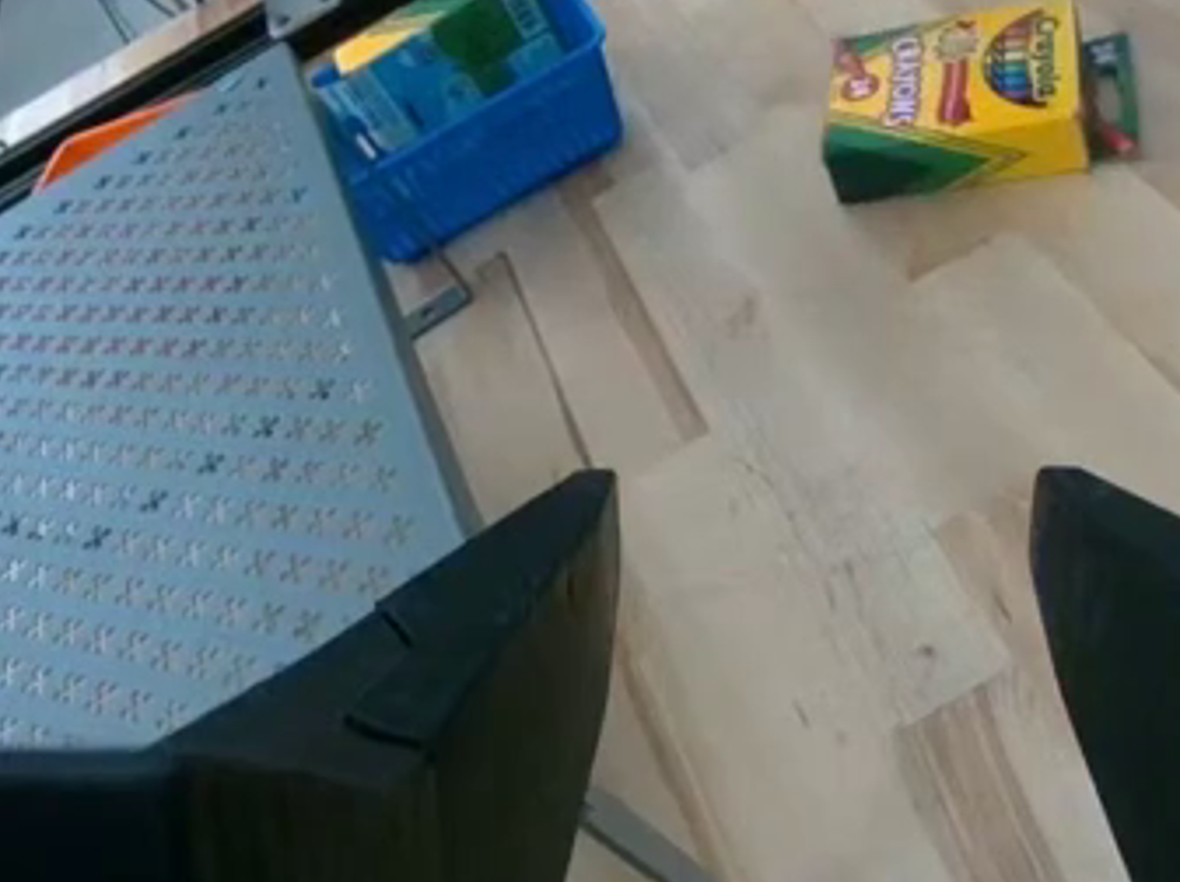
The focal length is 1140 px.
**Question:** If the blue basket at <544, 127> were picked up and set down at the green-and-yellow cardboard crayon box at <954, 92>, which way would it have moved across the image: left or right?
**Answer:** Right.

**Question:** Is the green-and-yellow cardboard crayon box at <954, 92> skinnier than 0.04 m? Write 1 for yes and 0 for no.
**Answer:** 0

